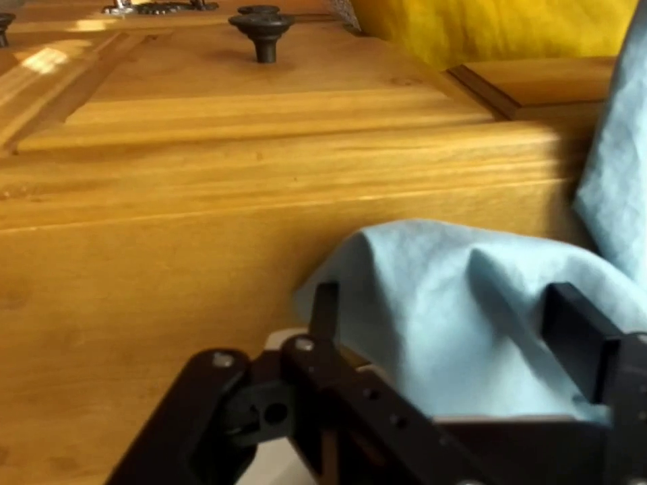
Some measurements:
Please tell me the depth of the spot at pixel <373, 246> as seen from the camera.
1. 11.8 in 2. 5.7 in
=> 2. 5.7 in
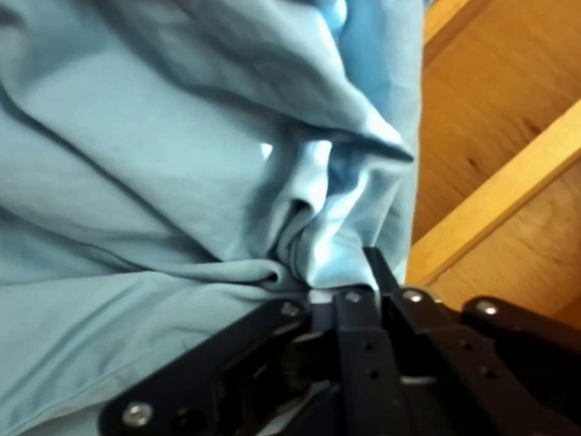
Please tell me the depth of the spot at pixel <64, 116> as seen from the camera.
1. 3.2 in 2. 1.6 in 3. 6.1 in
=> 3. 6.1 in
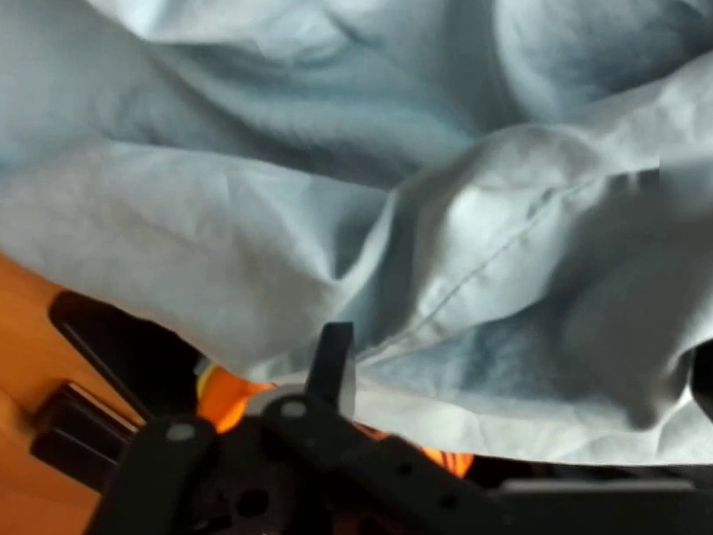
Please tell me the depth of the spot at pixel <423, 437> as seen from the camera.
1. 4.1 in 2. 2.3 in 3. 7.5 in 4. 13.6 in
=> 3. 7.5 in
